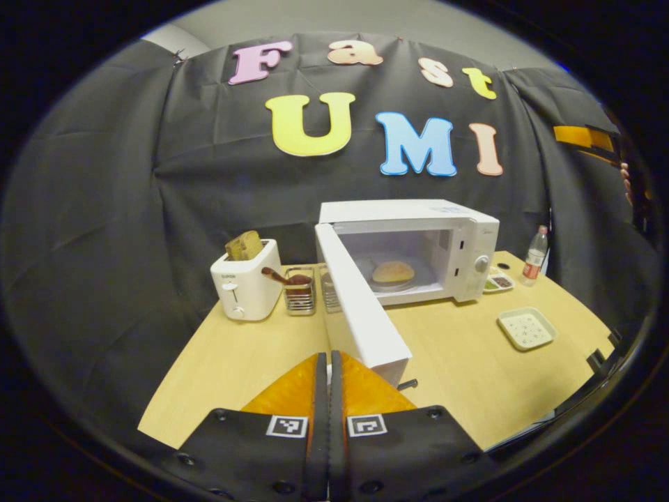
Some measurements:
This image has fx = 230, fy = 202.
How far would I have to move to get from the surface at (380, 217) to the surface at (263, 319) in a straight line?
0.416 meters.
How far is the surface at (247, 272) from where the picture was taken?
0.472 meters.
does the camera sit more than 1 meter from the surface at (380, 217)
(Y/N)
N.
What's the camera depth reading for the surface at (263, 319)?
0.548 meters.
Please compare the surface at (440, 263) and the surface at (417, 143) and say which is nearer to the camera.
The surface at (440, 263).
Would you say the surface at (316, 346) sits under 0.8 meters away from the camera? (Y/N)
Y.
How far back from the lens is the surface at (187, 301)?
0.840 meters.
